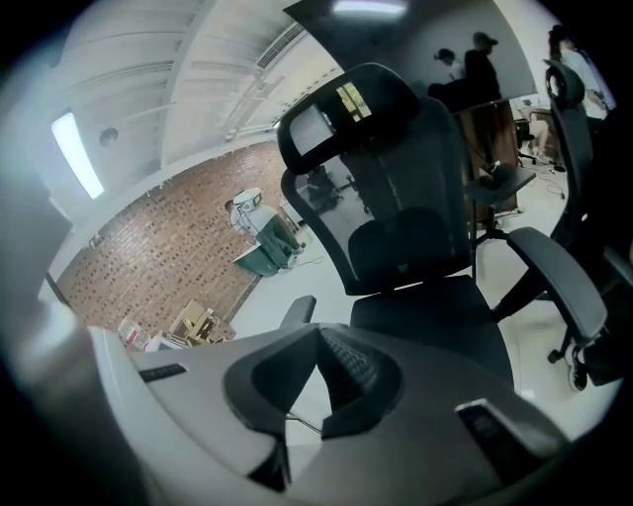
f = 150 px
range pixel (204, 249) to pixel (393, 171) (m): 2.710
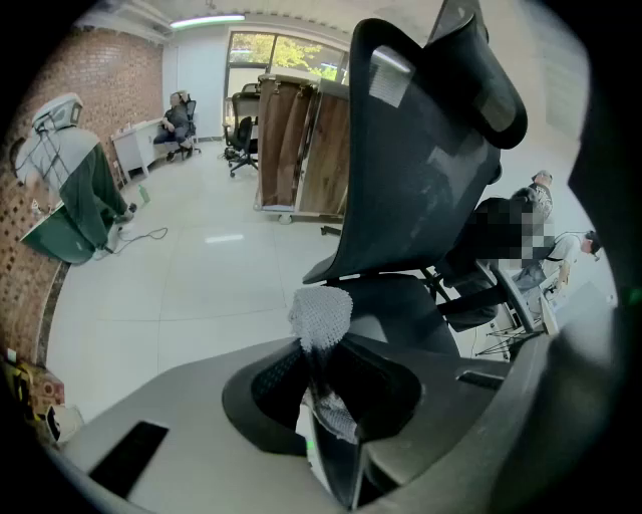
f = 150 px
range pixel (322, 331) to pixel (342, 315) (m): 0.017
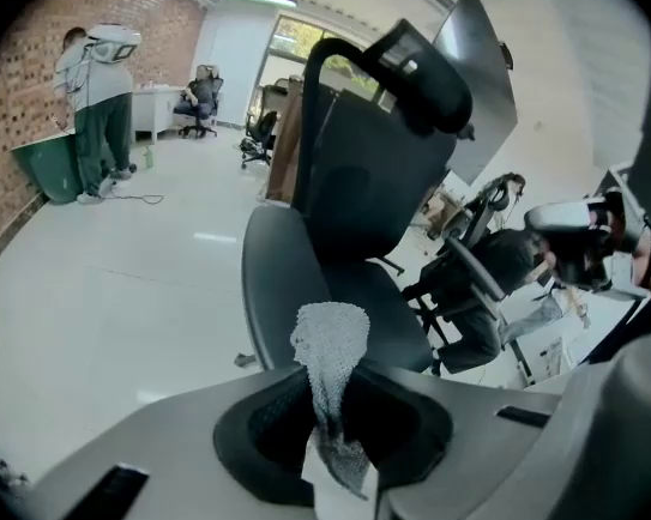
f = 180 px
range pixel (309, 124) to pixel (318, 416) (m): 0.464
